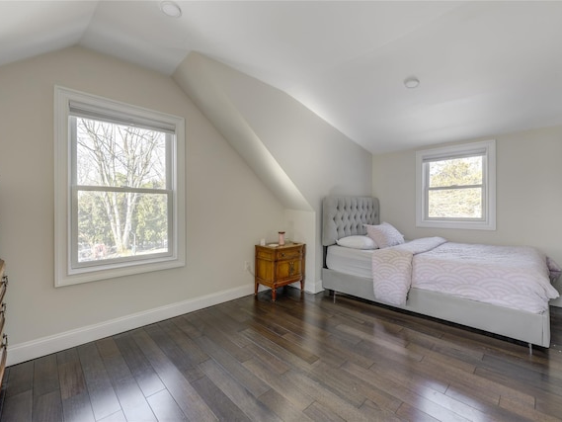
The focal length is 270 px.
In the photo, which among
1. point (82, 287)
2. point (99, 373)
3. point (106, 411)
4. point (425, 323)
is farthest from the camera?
point (425, 323)

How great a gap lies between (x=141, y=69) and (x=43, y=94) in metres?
0.86

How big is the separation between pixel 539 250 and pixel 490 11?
270 centimetres

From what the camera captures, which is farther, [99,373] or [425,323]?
[425,323]

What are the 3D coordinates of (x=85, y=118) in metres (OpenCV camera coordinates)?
(-1.70, -0.81, 2.24)

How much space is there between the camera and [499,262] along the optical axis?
8.16ft

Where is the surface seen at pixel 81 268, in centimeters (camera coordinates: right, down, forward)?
(-171, 49, 220)

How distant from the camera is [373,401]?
1628 millimetres

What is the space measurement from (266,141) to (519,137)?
3.11 m

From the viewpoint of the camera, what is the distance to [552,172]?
3.17 metres

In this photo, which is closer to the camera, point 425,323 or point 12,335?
point 12,335

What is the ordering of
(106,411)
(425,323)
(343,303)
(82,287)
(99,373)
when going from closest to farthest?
1. (106,411)
2. (99,373)
3. (82,287)
4. (425,323)
5. (343,303)

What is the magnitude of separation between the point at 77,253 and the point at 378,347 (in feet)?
8.75

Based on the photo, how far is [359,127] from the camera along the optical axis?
3.71 metres

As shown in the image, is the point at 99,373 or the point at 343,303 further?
the point at 343,303

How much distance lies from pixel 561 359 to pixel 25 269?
162 inches

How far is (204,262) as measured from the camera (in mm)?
3032

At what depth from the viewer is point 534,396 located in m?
1.69

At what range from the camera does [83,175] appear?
224cm

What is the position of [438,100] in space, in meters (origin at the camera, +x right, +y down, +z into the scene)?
(1.65, -1.17, 2.88)

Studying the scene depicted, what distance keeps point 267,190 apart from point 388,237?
171cm

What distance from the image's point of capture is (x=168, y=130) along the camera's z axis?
8.97 ft

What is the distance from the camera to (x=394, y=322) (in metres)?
2.74
